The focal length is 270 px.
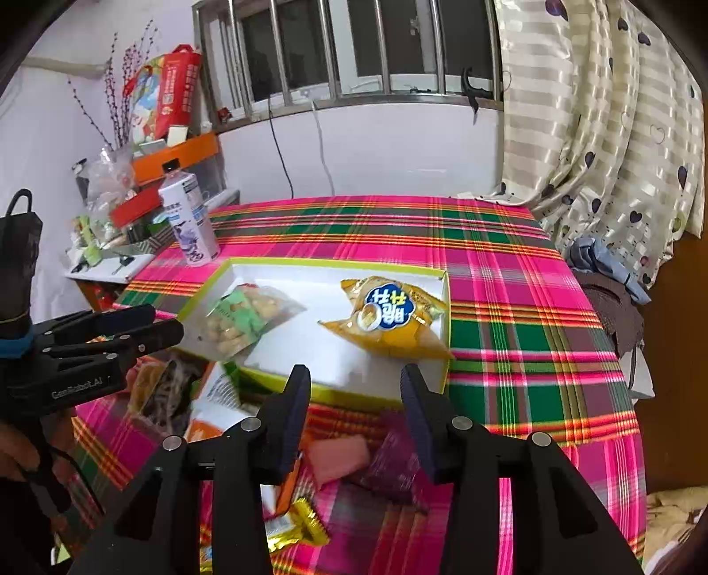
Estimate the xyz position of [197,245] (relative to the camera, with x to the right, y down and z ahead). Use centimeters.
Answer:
(-25.1, -8.9, 38.0)

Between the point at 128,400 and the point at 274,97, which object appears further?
the point at 274,97

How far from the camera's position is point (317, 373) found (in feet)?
0.763

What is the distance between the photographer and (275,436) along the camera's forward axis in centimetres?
7.4

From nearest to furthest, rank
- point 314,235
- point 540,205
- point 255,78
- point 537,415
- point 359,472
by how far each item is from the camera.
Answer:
point 359,472 → point 537,415 → point 314,235 → point 540,205 → point 255,78

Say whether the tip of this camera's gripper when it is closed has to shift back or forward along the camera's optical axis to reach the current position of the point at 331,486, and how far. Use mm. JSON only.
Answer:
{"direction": "forward", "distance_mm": 31}

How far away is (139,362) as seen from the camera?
26.0 centimetres

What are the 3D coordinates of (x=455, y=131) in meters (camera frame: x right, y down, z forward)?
(0.257, -0.427, 0.556)

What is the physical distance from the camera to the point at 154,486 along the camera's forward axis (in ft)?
0.147

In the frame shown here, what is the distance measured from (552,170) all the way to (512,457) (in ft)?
1.870

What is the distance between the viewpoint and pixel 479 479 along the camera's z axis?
0.052 meters

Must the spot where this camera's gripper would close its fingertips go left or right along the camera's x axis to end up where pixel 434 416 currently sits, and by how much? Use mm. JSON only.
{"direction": "right", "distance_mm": 25}

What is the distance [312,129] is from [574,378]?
0.779 meters

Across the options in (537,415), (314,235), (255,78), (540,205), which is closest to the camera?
(537,415)

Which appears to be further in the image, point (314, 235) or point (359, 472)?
point (314, 235)

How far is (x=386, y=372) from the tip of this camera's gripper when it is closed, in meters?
0.105

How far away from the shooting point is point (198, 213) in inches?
14.25

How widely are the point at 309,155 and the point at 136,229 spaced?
0.521m

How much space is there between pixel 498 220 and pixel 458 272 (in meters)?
0.203

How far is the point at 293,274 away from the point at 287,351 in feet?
0.363

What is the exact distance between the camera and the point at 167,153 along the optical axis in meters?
0.540

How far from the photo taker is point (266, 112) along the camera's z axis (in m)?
0.627

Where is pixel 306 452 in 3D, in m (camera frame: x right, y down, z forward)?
(-0.029, 0.095, 0.150)

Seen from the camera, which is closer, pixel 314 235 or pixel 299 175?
pixel 314 235

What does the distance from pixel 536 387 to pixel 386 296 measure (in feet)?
0.524

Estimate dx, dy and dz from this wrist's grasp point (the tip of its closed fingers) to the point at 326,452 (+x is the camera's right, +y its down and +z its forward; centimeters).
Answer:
(-1.8, 5.9, 2.2)

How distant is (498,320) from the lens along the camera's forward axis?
0.843ft
